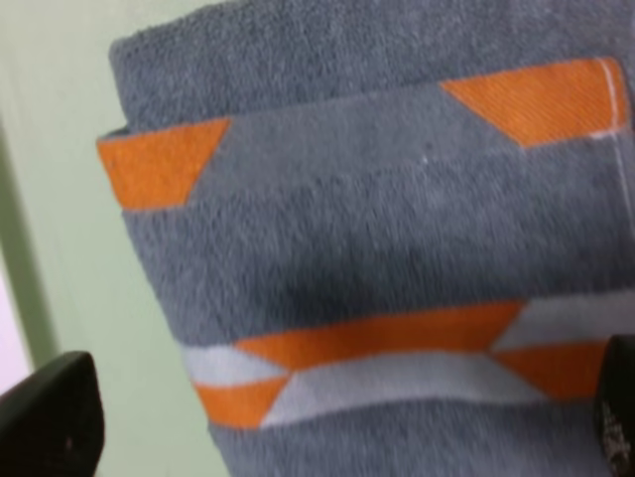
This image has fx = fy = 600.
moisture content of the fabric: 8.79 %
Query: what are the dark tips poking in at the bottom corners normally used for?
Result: they're used for gripping and picking things up.
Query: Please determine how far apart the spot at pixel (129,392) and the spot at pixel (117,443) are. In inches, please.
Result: Roughly 1.0 inches
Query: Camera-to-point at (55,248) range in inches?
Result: Roughly 9.4 inches
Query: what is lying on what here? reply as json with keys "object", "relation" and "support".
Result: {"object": "grey and orange fabric", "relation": "on", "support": "pale green surface"}
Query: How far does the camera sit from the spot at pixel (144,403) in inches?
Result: Roughly 10.0 inches
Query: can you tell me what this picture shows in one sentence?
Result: a close-up of a dark grey fabric item with orange and lighter grey bands lying on a pale green surface, with black gripper tips at the bottom corners.
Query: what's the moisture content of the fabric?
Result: 8.79 %
